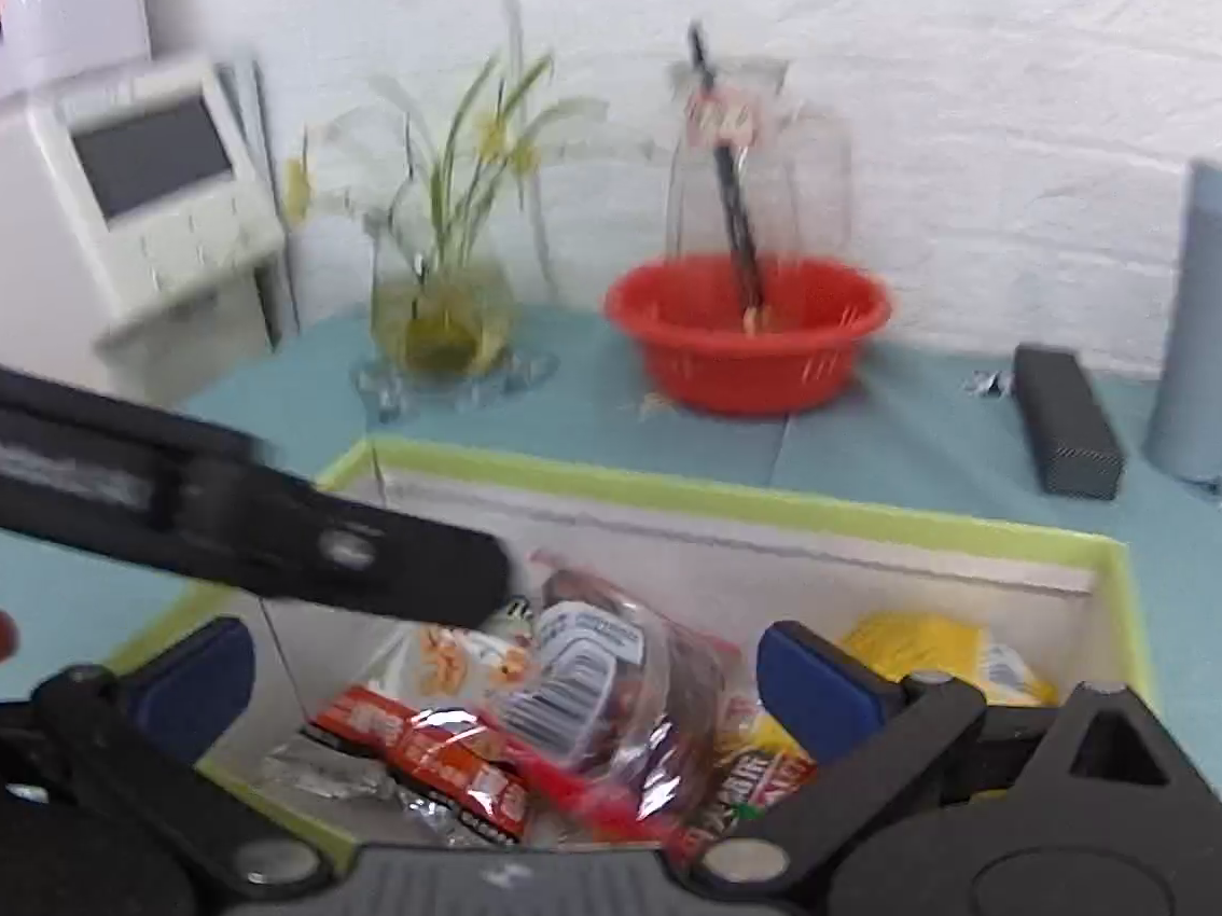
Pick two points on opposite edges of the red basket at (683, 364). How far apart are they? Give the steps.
True size ≈ 14.2 cm
Edges: (623, 329), (863, 340)
Size in the image = sqrt((863 - 623)^2 + (340 - 329)^2) = 240 px
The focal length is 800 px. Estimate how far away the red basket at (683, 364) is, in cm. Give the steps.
Distance = focal length * true size / size in the image = 800 * 14.2 / 240 = 47.3 cm
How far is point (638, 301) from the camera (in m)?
0.541
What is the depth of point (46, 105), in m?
0.553
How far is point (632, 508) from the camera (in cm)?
27.1
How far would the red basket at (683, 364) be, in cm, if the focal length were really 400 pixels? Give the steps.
Distance = focal length * true size / size in the image = 400 * 14.2 / 240 = 23.7 cm
